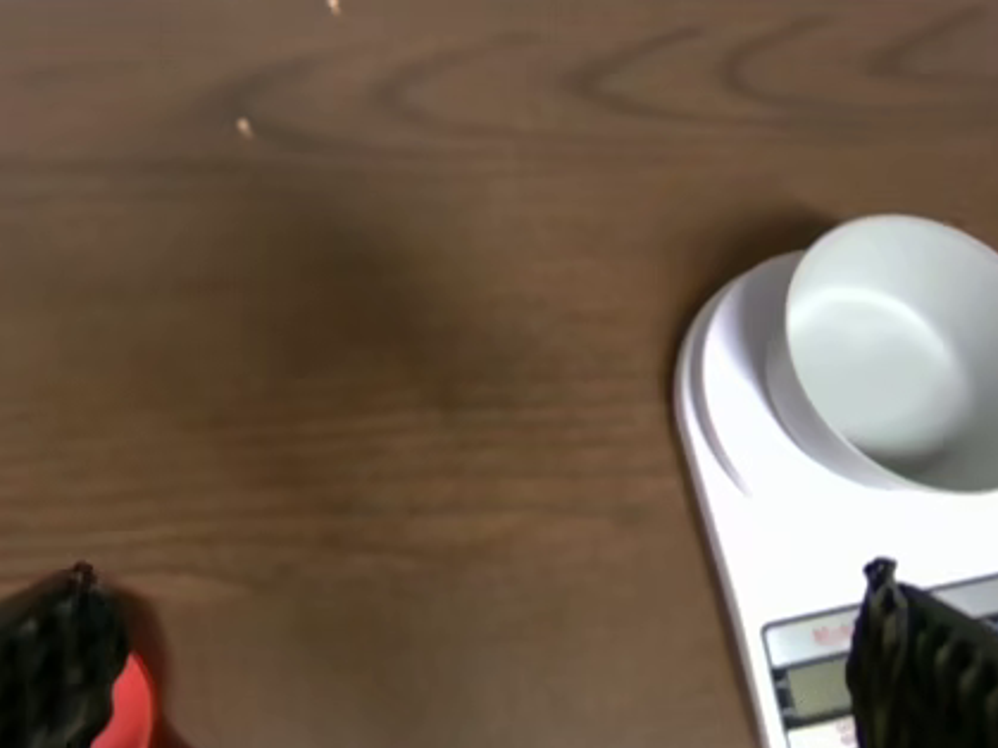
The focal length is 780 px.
[request] left or right of the gripper, the scale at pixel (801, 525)? Answer in a sentence.
[reply] To bring the tool in line with the scale, nudge it right.
[request] would 0.09 m of forward travel leave the gripper short of the scale
Write 1 for yes and 0 for no.
[reply] 1
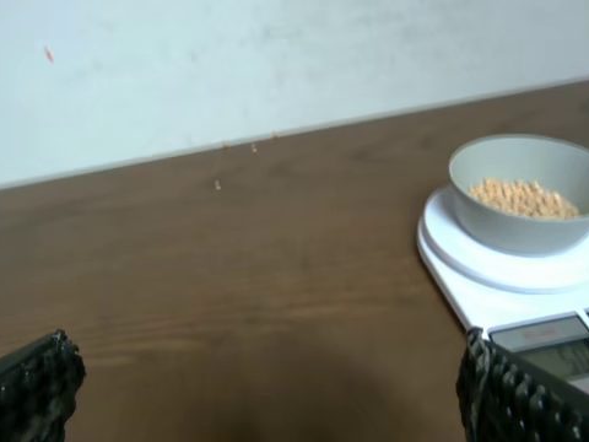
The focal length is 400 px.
[request] left or right of the gripper, the white scale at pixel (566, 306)? Answer in a sentence.
[reply] To bring the tool in line with the white scale, nudge it right.
[request] would 0.19 m of forward travel leave the gripper short of the bowl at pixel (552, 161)
Write 1 for yes and 0 for no.
[reply] 1
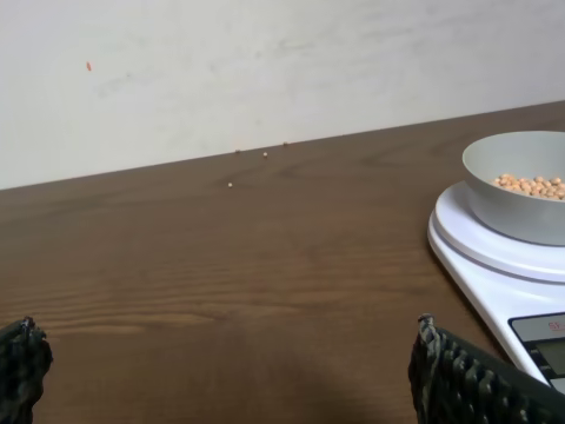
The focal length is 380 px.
[request] left or right of the gripper, the scale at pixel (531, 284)? Answer in a sentence.
[reply] To bring the tool in line with the scale, nudge it right.
[request] would 0.11 m of forward travel leave the gripper short of the scale
Write 1 for yes and 0 for no.
[reply] 1
